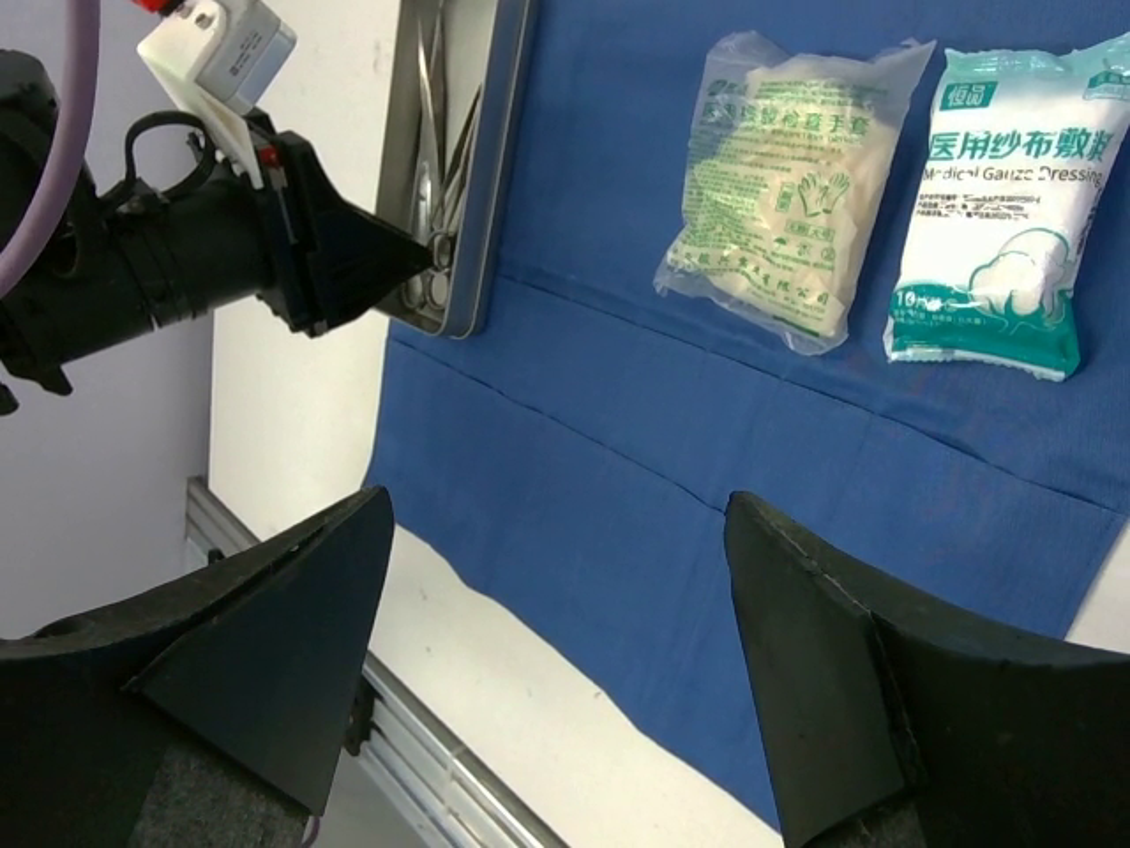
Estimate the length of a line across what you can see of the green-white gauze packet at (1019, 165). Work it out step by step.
Actual size: about 9.7 cm
Edges: (978, 361), (1044, 52)
Size in the image = sqrt((1044 - 978)^2 + (361 - 52)^2) = 316 px
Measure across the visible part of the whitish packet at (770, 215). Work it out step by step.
Actual size: about 10.2 cm
Edges: (740, 315), (819, 56)
Size in the image = sqrt((819 - 740)^2 + (315 - 56)^2) = 271 px
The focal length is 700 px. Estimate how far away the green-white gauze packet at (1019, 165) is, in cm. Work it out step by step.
Depth = focal length * actual size / size in the image = 700 * 9.7 / 316 = 21.5 cm
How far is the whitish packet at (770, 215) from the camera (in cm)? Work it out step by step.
Depth = focal length * actual size / size in the image = 700 * 10.2 / 271 = 26.3 cm
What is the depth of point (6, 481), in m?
0.662
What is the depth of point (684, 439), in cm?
33.2
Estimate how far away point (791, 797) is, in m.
0.101
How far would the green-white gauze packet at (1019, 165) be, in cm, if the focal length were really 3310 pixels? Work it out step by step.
Depth = focal length * actual size / size in the image = 3310 * 9.7 / 316 = 101.6 cm
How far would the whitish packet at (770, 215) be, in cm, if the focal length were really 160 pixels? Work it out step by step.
Depth = focal length * actual size / size in the image = 160 * 10.2 / 271 = 6.0 cm
